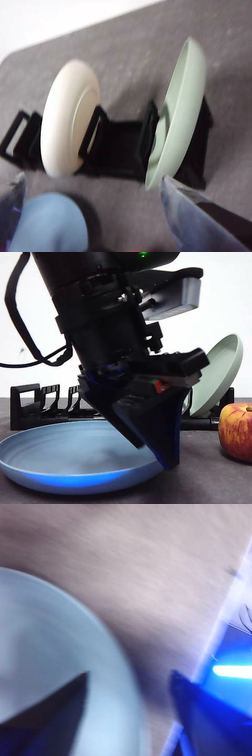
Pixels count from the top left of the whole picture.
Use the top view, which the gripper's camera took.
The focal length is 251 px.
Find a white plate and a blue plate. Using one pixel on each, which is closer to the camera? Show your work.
White plate: pixel (67, 120), depth ≈ 34.6 cm
Blue plate: pixel (51, 237), depth ≈ 43.2 cm
Depths: 34.6 < 43.2
Closer to the camera: white plate
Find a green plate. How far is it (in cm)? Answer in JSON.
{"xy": [179, 112], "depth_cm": 23.6}
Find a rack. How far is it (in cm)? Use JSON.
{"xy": [118, 148], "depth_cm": 46.7}
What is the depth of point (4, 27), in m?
0.942
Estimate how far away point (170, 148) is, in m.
0.245
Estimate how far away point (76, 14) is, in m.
0.803
